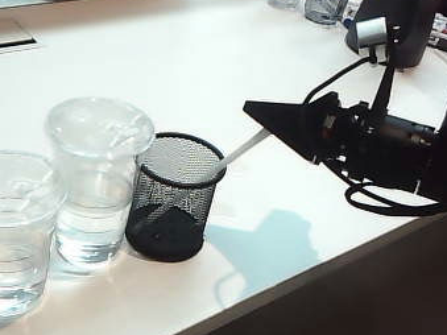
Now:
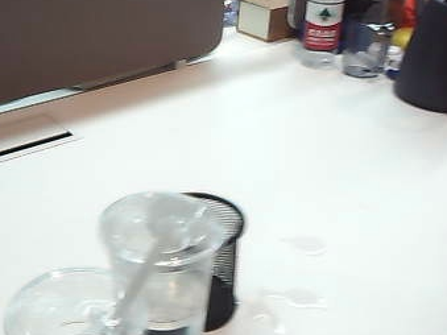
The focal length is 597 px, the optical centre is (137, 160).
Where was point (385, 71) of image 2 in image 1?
[343, 20]
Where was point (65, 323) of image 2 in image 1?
[2, 195]
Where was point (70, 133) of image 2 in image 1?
[35, 40]
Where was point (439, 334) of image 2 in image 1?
[329, 250]
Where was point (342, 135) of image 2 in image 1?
[289, 74]
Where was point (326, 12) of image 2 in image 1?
out of view
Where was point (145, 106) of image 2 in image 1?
[111, 23]
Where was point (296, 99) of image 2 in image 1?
[254, 36]
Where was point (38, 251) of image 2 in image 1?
out of view
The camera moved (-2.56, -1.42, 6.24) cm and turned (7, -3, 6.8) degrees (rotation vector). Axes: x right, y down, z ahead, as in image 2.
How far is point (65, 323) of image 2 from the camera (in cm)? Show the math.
Same point in image 1: (2, 195)
Lens distortion: small
Corrected for the turn = (2, 195) rotated by (-7, 3, -6.8) degrees = (42, 282)
Shift in y = 282 − 323 = -41 px
Pixels from centre = 282 − 160 = 122 px
Depth = (focal length × move down − pixels from centre × move ahead) ÷ shift = (597 × (-1.42) − 122 × 6.24) ÷ (-41) = (-847.74 − 761.28) ÷ (-41) = -1609.02 ÷ (-41) = 39.2 cm
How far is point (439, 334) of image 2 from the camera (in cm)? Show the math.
Same point in image 1: (329, 250)
Lens distortion: small
Corrected for the turn = (329, 250) rotated by (-7, 3, -6.8) degrees = (383, 302)
Shift in x = 383 − 439 = -56 px
Pixels from centre = 383 − 137 = 246 px
Depth = (focal length × move right − pixels from centre × move ahead) ÷ shift = (597 × (-2.56) − 246 × 6.24) ÷ (-56) = (-1528.32 − 1535.04) ÷ (-56) = -3063.36 ÷ (-56) = 54.7 cm
